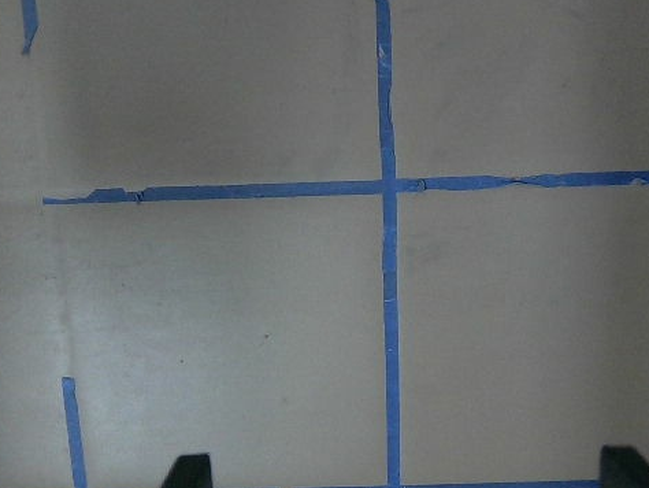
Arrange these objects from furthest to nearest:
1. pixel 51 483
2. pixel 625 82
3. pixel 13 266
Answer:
1. pixel 51 483
2. pixel 13 266
3. pixel 625 82

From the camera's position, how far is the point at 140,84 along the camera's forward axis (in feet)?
1.48

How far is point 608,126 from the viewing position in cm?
43.8

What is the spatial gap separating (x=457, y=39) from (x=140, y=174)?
0.24 meters

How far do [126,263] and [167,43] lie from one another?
0.532 ft

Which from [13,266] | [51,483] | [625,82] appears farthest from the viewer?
[51,483]

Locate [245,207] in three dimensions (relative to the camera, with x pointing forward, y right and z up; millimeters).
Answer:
(464, -57, 27)

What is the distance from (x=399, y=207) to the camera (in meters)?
0.46

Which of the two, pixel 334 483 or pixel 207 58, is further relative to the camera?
pixel 334 483

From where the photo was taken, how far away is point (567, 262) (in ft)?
1.51

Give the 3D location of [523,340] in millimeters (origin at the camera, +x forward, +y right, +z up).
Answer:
(473, 151, -73)

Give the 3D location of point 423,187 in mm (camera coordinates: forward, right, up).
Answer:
(454, 72, 41)

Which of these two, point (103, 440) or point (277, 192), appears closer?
point (277, 192)

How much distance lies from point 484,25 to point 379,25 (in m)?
0.07

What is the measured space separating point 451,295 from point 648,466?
1.117 ft

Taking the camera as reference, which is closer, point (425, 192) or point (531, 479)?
point (425, 192)

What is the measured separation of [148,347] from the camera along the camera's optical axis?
49.0cm

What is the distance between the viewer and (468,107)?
0.44 m

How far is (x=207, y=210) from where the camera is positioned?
1.530 feet

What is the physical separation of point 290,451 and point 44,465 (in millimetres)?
195

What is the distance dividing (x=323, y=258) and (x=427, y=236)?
0.08 m

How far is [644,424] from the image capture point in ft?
1.58

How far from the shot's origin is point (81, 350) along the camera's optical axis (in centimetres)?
49.3
